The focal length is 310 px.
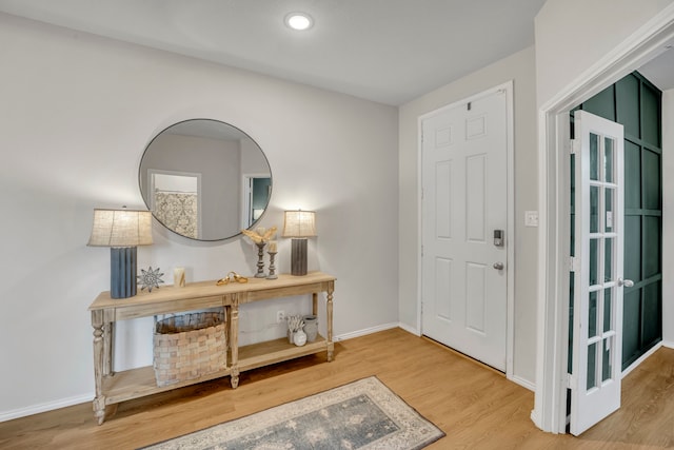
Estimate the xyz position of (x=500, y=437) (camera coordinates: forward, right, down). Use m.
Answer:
(1.76, 0.94, 1.22)

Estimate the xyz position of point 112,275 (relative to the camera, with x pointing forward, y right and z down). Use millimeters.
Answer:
(1956, -1441, 324)

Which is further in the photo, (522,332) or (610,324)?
(522,332)

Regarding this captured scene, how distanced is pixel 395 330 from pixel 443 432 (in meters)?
1.63

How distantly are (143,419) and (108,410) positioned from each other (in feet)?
0.99

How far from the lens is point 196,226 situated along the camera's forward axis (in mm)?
2445

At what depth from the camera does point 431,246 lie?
313 cm

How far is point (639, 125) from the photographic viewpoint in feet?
8.52

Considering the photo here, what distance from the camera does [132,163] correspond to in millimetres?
2242

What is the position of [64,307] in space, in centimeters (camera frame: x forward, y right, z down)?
(205, -183, 55)

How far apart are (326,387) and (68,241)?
2070 mm

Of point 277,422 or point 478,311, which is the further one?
point 478,311

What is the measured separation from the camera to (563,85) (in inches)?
62.3

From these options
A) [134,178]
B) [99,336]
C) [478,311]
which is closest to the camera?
[99,336]

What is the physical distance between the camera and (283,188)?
2832 mm

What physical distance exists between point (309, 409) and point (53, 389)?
5.61 ft

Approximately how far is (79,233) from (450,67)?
3115mm

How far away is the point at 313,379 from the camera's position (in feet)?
7.87

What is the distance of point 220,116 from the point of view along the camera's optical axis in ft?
8.36

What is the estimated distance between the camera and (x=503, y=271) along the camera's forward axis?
8.12 ft

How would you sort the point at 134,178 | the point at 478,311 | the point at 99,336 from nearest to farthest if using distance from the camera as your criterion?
the point at 99,336 → the point at 134,178 → the point at 478,311

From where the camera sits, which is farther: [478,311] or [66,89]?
[478,311]

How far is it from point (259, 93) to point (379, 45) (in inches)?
43.5
